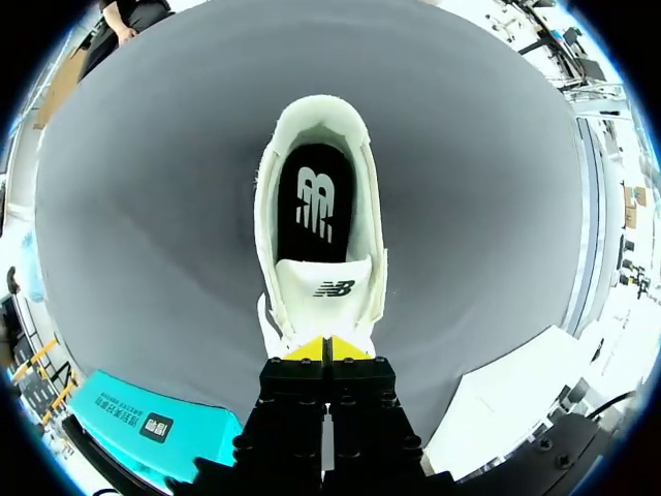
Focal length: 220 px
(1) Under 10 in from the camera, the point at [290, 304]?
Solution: Yes
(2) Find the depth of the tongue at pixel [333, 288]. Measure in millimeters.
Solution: 121 mm
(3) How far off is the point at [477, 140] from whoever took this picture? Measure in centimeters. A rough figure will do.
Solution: 21 cm
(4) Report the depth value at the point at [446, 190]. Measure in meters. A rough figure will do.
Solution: 0.22 m
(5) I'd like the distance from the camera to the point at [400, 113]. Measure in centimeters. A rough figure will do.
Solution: 19 cm
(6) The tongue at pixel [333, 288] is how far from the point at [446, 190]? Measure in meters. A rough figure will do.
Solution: 0.19 m
